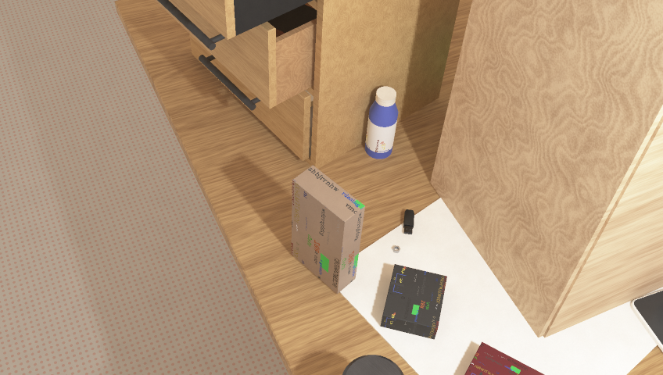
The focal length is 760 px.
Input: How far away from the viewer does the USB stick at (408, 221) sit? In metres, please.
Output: Close to 1.119 m.
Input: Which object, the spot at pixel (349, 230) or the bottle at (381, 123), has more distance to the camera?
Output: My answer is the bottle at (381, 123).
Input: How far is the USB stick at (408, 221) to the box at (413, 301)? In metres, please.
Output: Looks like 0.151 m.
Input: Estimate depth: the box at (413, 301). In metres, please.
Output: 1.008 m, roughly.
